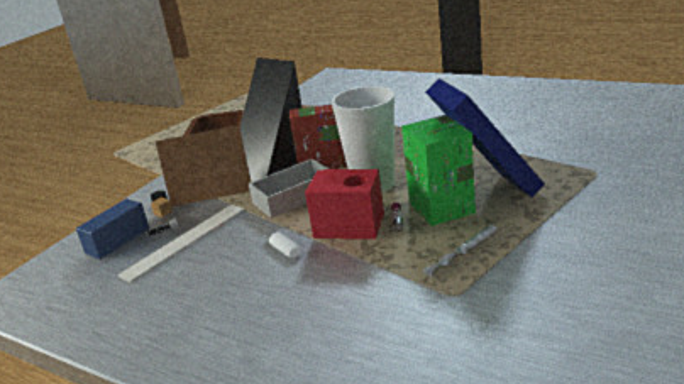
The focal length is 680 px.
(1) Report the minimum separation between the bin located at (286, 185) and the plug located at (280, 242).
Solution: 37 millimeters.
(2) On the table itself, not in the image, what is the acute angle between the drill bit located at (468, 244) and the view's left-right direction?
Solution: 41°.
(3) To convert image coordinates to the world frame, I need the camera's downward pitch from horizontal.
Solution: 28°.
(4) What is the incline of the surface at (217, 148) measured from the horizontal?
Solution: 78°.
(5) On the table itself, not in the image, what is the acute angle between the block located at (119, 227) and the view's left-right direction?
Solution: 55°.
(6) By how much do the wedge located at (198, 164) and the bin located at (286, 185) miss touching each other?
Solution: 28 millimeters.
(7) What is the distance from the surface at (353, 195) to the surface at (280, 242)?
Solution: 90 millimeters.
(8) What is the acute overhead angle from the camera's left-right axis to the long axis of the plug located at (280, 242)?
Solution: 53°.
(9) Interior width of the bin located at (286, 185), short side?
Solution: 44 millimeters.
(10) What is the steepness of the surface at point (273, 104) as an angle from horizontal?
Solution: 55°.
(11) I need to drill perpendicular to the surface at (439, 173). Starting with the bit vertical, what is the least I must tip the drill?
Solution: 90°.
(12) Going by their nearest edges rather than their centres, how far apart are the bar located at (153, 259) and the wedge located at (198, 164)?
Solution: 27 millimeters.
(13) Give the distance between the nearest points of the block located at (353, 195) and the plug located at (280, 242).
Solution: 23 millimeters.
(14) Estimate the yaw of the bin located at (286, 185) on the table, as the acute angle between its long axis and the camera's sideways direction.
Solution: 33°.
